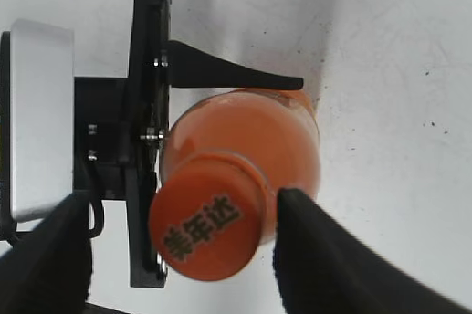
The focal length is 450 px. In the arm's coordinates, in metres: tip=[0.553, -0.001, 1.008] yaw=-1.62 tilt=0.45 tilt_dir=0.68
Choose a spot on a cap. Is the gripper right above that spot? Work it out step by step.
Cap: at (207, 210)
Where the gripper would land: (184, 226)
Error right in the picture ~ 0.009 m
Error up in the picture ~ 0.006 m
Picture right, in the arm's axes = (cos(yaw), sin(yaw)) = (cos(-1.62), sin(-1.62)) = (-0.049, -0.999)
Picture up, in the arm's axes = (-sin(yaw), cos(yaw)) = (0.999, -0.049)
Move = error right * picture right + error up * picture up = 0.009 * (-0.049, -0.999) + 0.006 * (0.999, -0.049) = (0.006, -0.009) m
Target = tip + move = (0.553, -0.001) + (0.006, -0.009) = (0.559, -0.010) m
Length of the move = sqrt(0.006**2 + (-0.009)**2) = 0.011 m
Lined up (within 0.02 m)? 0.011 < 0.02, so yes
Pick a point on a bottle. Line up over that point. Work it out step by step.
Bottle: at (244, 144)
Where the gripper would land: (184, 226)
Error right in the picture ~ 0.011 m
Error up in the picture ~ 0.019 m
Picture right, in the arm's axes = (cos(yaw), sin(yaw)) = (cos(-1.62), sin(-1.62)) = (-0.049, -0.999)
Picture up, in the arm's axes = (-sin(yaw), cos(yaw)) = (0.999, -0.049)
Move = error right * picture right + error up * picture up = 0.011 * (-0.049, -0.999) + 0.019 * (0.999, -0.049) = (0.018, -0.012) m
Target = tip + move = (0.553, -0.001) + (0.018, -0.012) = (0.571, -0.013) m
Length of the move = sqrt(0.018**2 + (-0.012)**2) = 0.022 m
Already lined up (within 0.02 m)? 0.022 >= 0.02, so no
